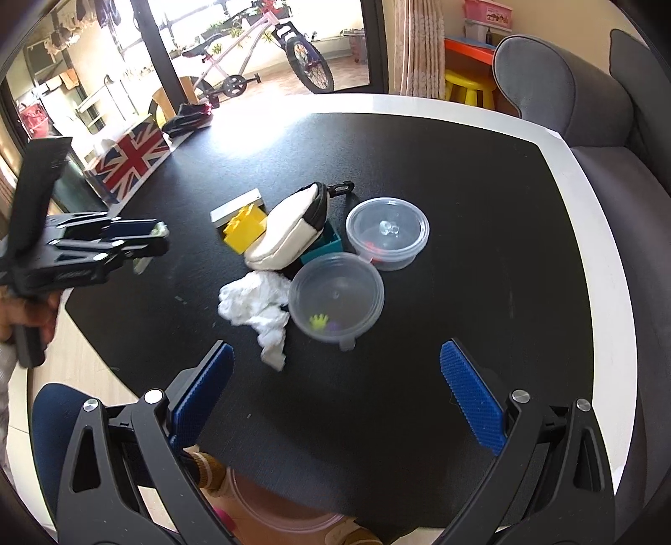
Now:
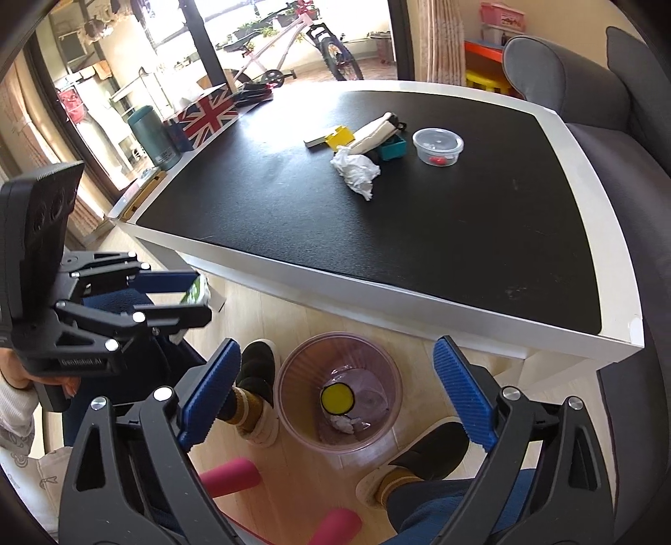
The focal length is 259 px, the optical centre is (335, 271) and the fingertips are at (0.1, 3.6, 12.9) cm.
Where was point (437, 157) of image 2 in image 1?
[389, 259]
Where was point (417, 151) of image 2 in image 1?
[359, 253]
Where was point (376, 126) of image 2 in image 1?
[290, 224]
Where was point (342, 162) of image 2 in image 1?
[232, 309]
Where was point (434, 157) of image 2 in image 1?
[384, 259]
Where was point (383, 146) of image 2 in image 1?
[306, 254]
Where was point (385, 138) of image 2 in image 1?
[305, 247]
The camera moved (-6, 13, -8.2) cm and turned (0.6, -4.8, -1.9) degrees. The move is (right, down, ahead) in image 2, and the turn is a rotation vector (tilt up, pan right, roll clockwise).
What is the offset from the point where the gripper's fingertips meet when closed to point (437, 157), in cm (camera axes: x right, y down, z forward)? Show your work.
Same point in image 1: (389, 259)
Lens distortion: too large to triangulate
Estimated depth ~ 25.1 cm
Right of the camera ~ 11.4 cm
Down from the camera ~ -12.8 cm
Offset = (right, down, depth) - fingertips = (11.4, -12.8, 25.1) - (0.1, 3.6, 12.9) = (11.3, -16.4, 12.2) cm
Between the fingers? no
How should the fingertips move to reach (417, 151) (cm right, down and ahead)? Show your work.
Same point in image 1: (359, 253)
Lens distortion: too large to triangulate
Estimated depth ~ 26.8 cm
Right of the camera ~ 9.6 cm
Down from the camera ~ -14.1 cm
Offset = (right, down, depth) - fingertips = (9.6, -14.1, 26.8) - (0.1, 3.6, 12.9) = (9.5, -17.7, 13.9) cm
Between the fingers? no
